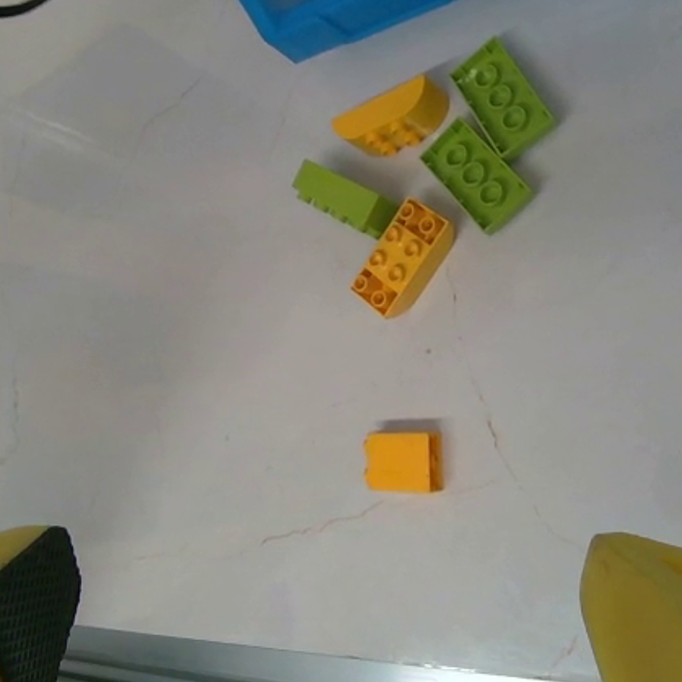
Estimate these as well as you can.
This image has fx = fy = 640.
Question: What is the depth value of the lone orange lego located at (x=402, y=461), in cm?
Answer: 34

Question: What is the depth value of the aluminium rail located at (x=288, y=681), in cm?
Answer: 39

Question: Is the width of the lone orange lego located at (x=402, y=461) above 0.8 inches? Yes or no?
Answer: yes

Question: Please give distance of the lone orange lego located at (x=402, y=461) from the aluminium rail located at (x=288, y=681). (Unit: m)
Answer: 0.17

